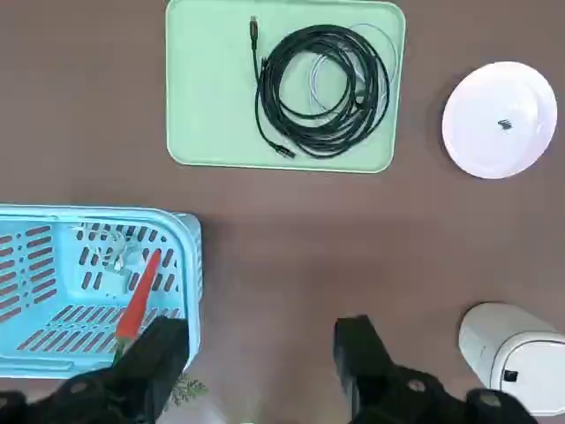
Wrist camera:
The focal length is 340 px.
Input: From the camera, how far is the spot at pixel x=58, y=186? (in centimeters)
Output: 59.2 centimeters.
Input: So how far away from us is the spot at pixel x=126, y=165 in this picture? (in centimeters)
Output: 58.4 centimeters.
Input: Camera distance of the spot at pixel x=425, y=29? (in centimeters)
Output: 53.9 centimeters.
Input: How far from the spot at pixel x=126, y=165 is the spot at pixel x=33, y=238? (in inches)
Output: 7.4 inches.
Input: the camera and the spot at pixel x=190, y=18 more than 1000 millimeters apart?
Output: Nope.
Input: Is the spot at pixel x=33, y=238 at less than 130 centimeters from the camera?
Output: Yep.
